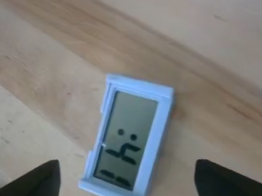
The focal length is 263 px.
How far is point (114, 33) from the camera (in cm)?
14.3
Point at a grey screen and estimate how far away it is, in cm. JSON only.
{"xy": [127, 140], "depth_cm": 13.3}
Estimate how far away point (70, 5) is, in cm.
15.2
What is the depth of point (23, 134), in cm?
16.4
